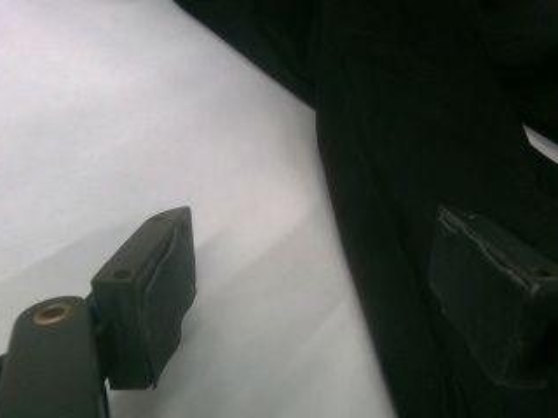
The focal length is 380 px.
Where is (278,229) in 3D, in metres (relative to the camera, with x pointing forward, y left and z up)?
(0.128, 0.000, -0.007)

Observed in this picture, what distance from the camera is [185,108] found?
0.466ft

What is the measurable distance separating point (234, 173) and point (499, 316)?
92 millimetres

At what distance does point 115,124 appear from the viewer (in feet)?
0.429

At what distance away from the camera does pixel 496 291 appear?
0.068m

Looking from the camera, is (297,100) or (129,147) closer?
(129,147)

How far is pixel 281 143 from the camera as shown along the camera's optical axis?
0.481 ft

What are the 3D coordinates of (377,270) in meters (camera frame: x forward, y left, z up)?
(0.111, -0.029, -0.018)

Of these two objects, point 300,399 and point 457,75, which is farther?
point 457,75

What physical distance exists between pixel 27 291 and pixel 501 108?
19.7 centimetres

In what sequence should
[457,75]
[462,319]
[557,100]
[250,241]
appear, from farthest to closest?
1. [557,100]
2. [457,75]
3. [250,241]
4. [462,319]

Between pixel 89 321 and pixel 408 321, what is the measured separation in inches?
3.12

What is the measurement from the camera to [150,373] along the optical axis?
0.066 m

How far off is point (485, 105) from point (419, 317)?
11.6 cm

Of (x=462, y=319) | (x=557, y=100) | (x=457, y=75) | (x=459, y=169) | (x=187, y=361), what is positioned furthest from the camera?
(x=557, y=100)

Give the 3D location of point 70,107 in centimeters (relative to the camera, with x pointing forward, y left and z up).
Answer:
(12.9, 7.2, 3.5)

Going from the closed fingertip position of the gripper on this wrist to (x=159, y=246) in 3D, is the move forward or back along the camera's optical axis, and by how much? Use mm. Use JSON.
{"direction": "back", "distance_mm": 37}

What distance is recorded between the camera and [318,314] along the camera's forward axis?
0.386 ft

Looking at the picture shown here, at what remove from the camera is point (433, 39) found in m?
0.179

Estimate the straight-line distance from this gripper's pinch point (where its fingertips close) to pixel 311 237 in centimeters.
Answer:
1.7

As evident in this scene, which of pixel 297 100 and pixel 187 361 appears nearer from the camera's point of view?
pixel 187 361

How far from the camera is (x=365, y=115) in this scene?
14.6 cm

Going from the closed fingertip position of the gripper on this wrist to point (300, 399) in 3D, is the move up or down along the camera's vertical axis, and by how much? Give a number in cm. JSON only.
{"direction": "down", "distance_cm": 4.5}

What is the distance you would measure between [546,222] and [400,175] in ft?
0.219

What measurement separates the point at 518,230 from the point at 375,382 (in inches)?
3.29

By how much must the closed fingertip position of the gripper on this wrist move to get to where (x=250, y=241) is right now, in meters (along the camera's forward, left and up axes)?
(0.010, 0.018, -0.003)

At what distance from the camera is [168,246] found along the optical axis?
79mm
